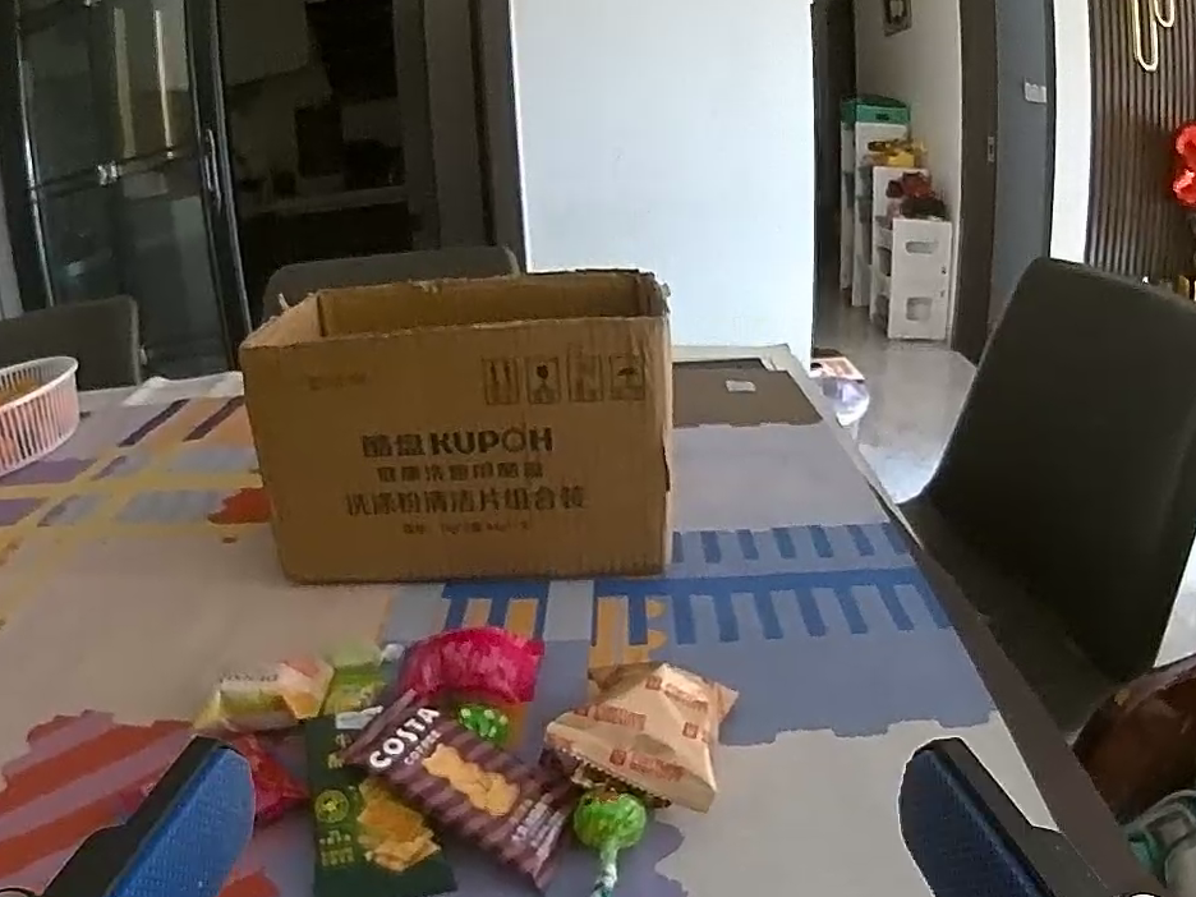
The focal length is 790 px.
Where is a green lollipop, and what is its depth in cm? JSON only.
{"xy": [612, 819], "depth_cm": 26.7}
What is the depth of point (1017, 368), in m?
0.80
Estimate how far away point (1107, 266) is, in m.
2.09
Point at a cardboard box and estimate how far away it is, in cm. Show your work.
Pixel: (435, 427)
Endpoints: (254, 439), (672, 419)
Size in the image = sqrt((672 - 254)^2 + (439 - 419)^2) = 418 px
Physical size ≈ 22.8 cm
Depth = focal length * physical size / size in the image = 790 * 22.8 / 418 = 43.1 cm
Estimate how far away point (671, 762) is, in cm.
28.1
